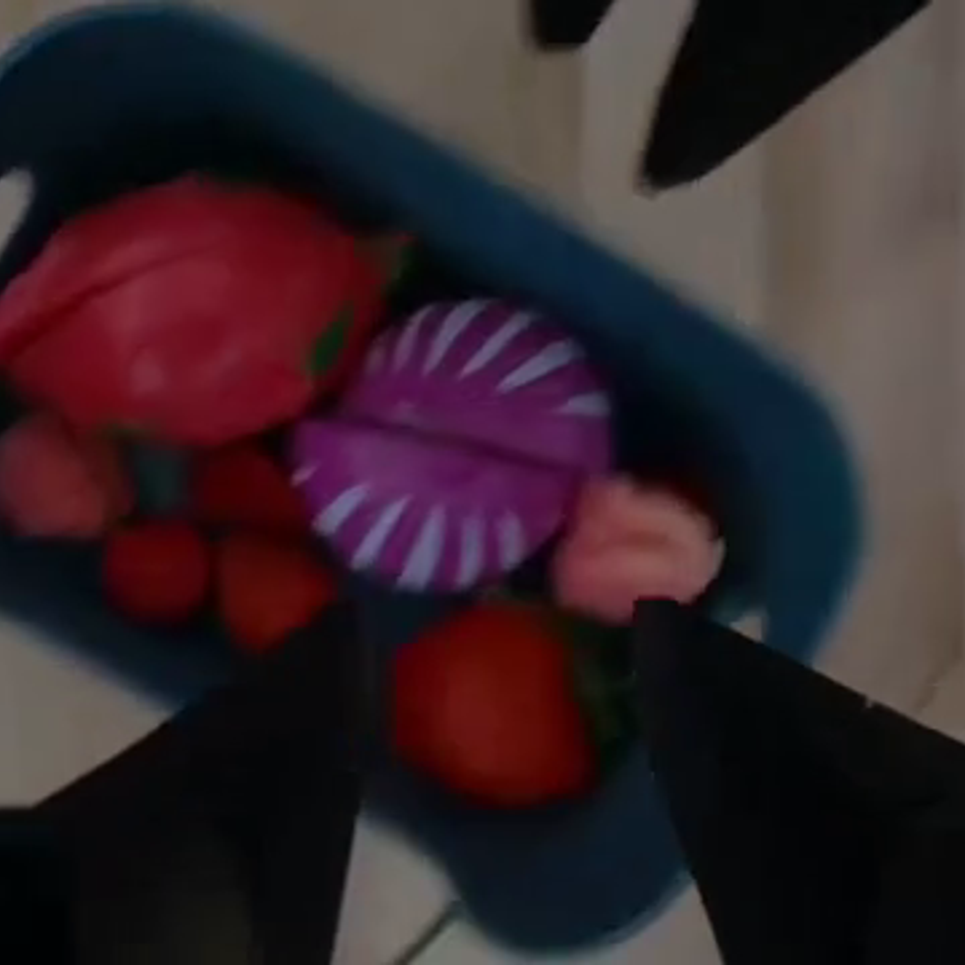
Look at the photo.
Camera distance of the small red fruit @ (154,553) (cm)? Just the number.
16.8
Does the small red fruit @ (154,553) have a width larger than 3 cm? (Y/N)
N.
